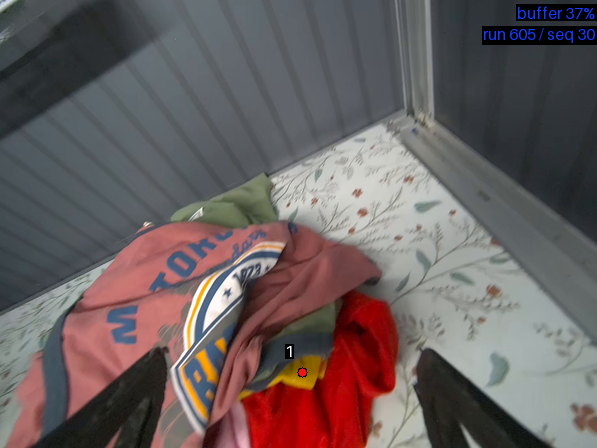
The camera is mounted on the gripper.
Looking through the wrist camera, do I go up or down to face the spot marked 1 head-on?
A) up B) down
B

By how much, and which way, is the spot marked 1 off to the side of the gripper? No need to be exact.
Right 1 centimetre.

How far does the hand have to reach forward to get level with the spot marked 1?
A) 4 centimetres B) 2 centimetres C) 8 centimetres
C

